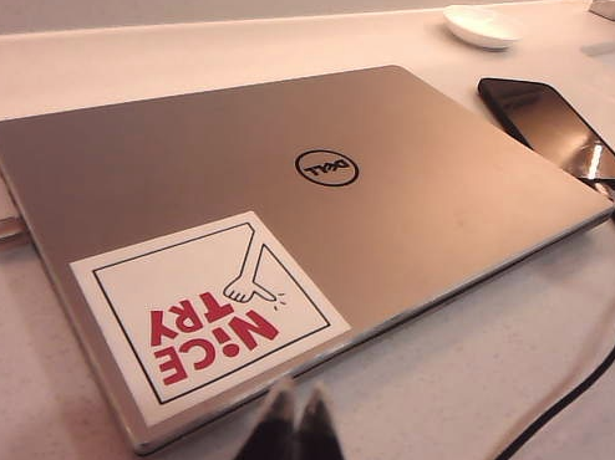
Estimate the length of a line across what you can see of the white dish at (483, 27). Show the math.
Actual size ≈ 9.3 cm
Edges: (444, 17), (521, 38)
Size in pixels = √((521 − 444)² + (38 − 17)²) = 80 px
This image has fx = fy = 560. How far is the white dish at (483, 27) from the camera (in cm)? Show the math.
Depth = focal length × actual size ÷ size in pixels = 560 × 9.3 ÷ 80 = 65.1 cm
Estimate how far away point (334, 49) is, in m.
0.573
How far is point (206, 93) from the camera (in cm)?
40.1
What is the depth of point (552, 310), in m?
0.318
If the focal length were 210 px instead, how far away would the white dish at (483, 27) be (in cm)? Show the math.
Depth = focal length × actual size ÷ size in pixels = 210 × 9.3 ÷ 80 = 24.4 cm
